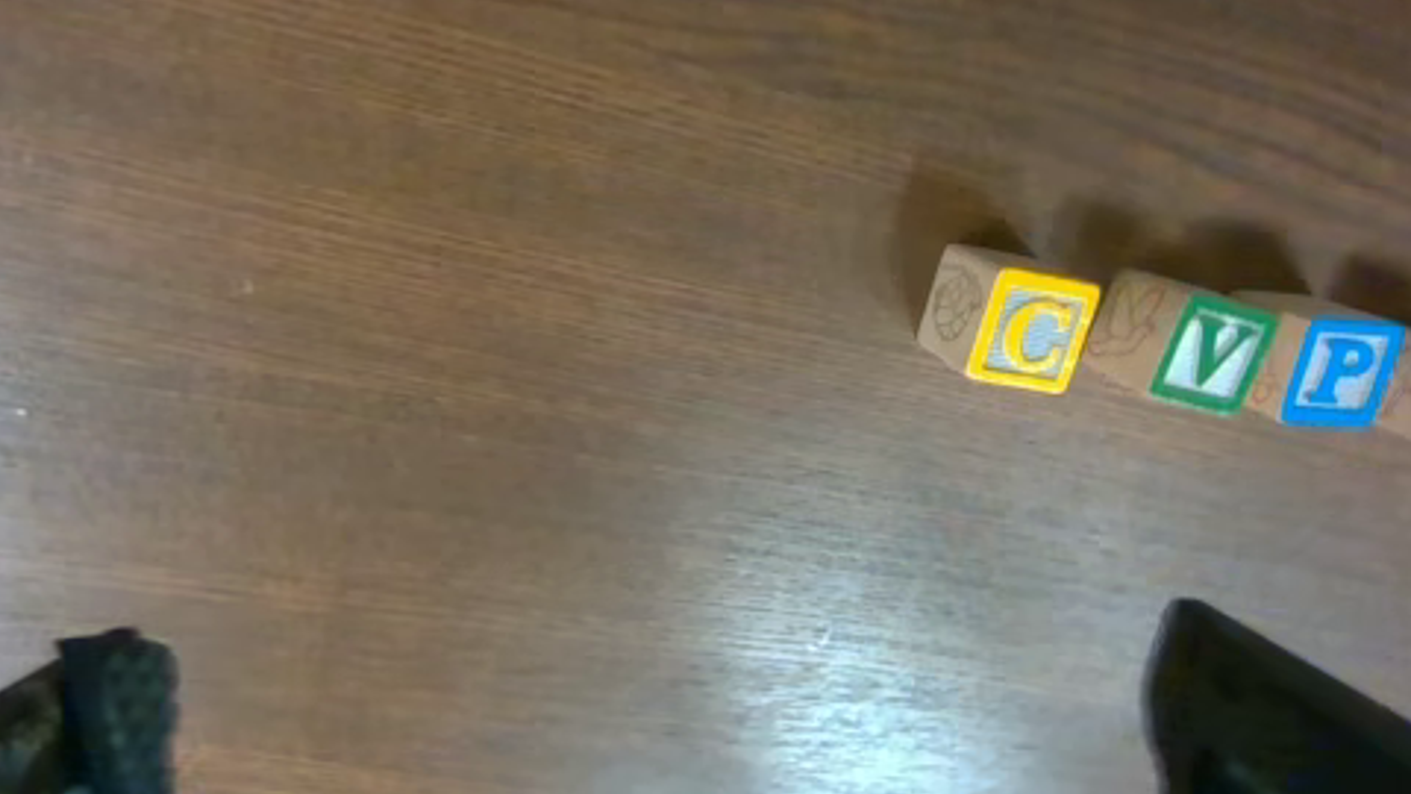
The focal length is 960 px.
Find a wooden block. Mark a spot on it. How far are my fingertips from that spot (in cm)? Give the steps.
Where the fingertips would meet: pixel (620, 678), depth ≈ 9.5 cm
Wooden block: pixel (1180, 339), depth ≈ 24.9 cm
Ahead = object depth - fingertip depth = 24.9 - 9.5 = 15.4 cm
Right of the fingertips ≈ 14.5 cm
Down from the fingertips ≈ -3.4 cm
Total distance = √(ahead² + right² + down²) = √(15.4² + 14.5² + (-3.4)²) = 21.4 cm
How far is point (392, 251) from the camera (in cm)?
24.4
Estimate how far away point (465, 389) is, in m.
0.259
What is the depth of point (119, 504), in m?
0.255
